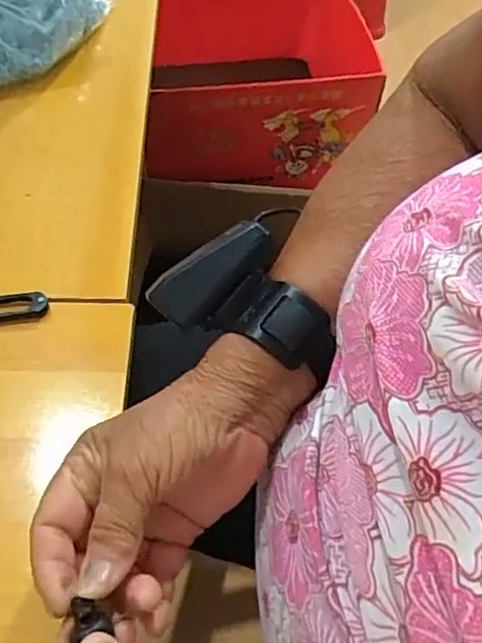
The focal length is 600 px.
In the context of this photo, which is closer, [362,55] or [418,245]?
[418,245]

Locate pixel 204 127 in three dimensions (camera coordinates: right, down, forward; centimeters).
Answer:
(-5.3, -28.1, 84.9)

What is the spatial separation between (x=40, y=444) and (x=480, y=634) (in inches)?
10.78

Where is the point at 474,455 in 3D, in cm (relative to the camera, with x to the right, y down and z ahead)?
(7.0, 4.0, 18.7)

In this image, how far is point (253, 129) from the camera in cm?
86.1

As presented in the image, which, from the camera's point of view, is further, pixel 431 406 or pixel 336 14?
pixel 336 14

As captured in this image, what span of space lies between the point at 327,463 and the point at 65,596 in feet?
0.414

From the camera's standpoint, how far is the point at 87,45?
0.591 metres

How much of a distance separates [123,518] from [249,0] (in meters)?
1.033

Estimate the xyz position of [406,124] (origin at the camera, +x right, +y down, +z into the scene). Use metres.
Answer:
(0.086, -0.103, 0.311)

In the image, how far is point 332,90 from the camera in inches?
32.83

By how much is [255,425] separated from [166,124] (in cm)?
64.1

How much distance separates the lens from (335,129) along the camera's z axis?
2.913 feet

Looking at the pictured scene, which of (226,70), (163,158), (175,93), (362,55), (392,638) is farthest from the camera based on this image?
(362,55)

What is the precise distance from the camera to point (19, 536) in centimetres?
33.9

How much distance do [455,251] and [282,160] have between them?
0.764 metres

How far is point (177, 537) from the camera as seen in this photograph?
0.312 meters

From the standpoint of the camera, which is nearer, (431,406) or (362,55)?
(431,406)

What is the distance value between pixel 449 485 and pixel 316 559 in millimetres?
97

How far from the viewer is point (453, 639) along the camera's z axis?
186 millimetres

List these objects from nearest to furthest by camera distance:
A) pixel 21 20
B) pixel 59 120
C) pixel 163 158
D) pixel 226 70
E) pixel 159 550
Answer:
pixel 159 550 → pixel 21 20 → pixel 59 120 → pixel 163 158 → pixel 226 70

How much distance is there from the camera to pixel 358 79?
2.759 ft

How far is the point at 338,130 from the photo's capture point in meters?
0.892
